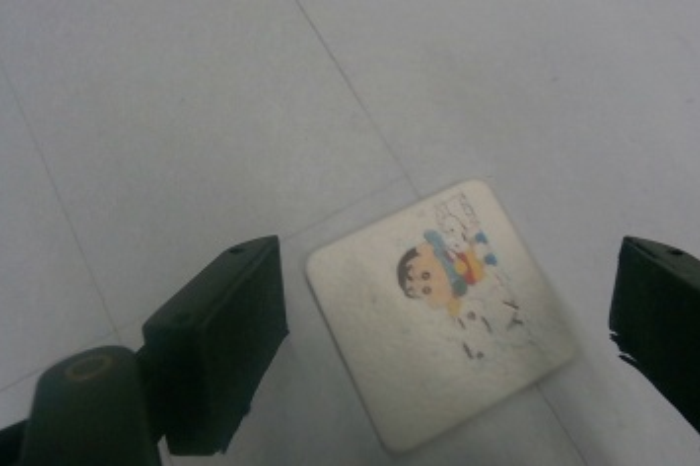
**Question:** the cartoon card at (440, 309) how wide
**Answer:** Approximately 5.8 centimeters.

**Question:** how far away is the cartoon card at (440, 309) from the camera in this shot
**Answer:** Somewhere near 11.6 centimeters.

